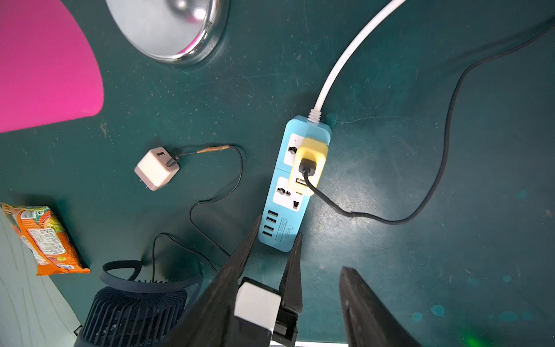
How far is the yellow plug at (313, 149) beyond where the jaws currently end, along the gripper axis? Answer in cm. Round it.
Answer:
About 10 centimeters along the axis.
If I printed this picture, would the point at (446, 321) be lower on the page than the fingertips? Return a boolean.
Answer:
True.
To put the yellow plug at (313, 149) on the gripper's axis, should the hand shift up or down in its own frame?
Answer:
Go up.
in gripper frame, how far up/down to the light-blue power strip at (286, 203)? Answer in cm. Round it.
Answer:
Shift 5 centimeters down.
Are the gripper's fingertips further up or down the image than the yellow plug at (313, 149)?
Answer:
The gripper's fingertips are further down in the image.
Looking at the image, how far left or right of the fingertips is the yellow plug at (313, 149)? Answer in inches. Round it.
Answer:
Approximately 1 inch right.
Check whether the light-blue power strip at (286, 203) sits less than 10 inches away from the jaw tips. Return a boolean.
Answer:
true
